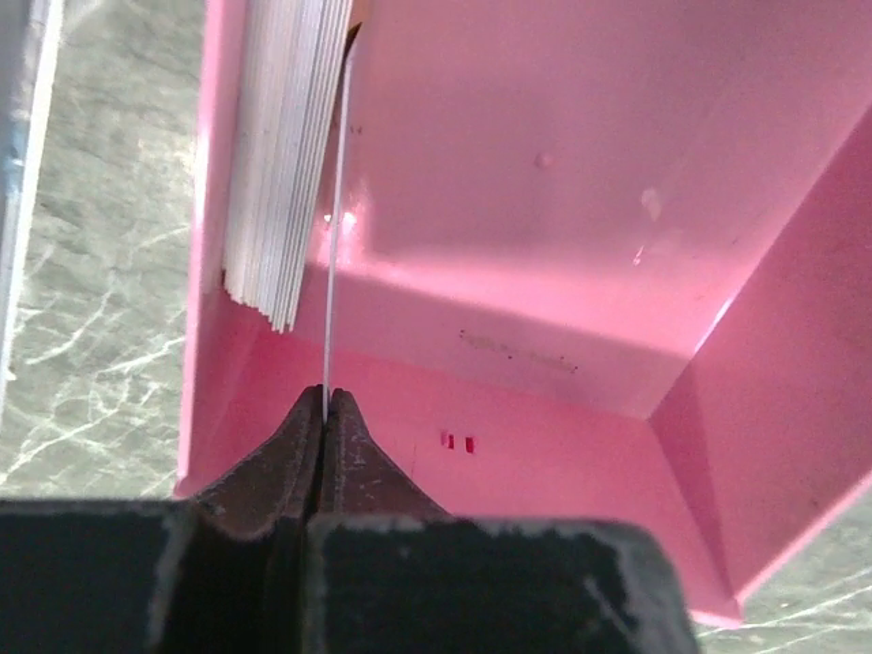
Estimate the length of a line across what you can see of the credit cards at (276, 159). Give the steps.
True span ≈ 1.9 cm
Opposite edges: (238, 153), (322, 167)
Apparent span = √((322 − 238)² + (167 − 153)²) = 85 px
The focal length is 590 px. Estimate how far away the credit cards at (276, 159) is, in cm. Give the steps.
Depth = focal length × true span ÷ apparent span = 590 × 1.9 ÷ 85 = 13.2 cm
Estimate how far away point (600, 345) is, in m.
0.193
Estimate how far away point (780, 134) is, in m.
0.152
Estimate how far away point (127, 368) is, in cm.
22.4
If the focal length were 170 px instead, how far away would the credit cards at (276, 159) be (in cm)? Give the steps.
Depth = focal length × true span ÷ apparent span = 170 × 1.9 ÷ 85 = 3.8 cm
